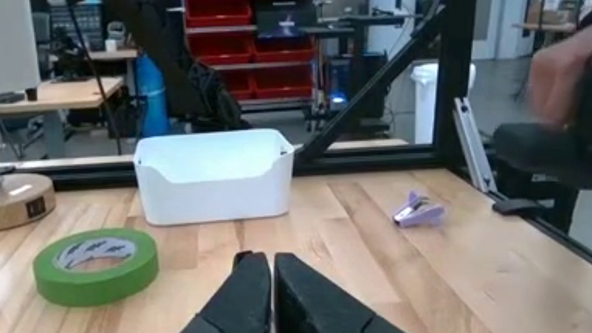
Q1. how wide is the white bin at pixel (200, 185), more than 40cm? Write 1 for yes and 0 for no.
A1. 0

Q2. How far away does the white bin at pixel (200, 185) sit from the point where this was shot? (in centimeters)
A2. 60cm

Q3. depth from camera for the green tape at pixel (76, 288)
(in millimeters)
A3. 450mm

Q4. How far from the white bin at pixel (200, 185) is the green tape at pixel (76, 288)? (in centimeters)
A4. 20cm

